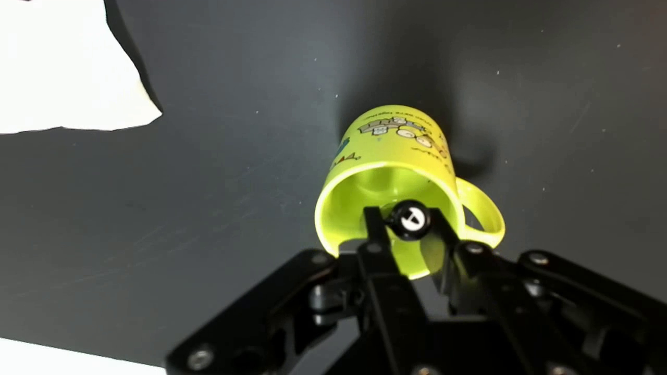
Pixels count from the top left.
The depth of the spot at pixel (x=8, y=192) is 395 mm.
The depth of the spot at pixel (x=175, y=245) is 400 mm.
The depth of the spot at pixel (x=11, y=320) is 524 mm.
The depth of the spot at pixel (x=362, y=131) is 245 mm.
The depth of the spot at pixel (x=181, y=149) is 335 mm.
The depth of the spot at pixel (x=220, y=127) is 318 mm.
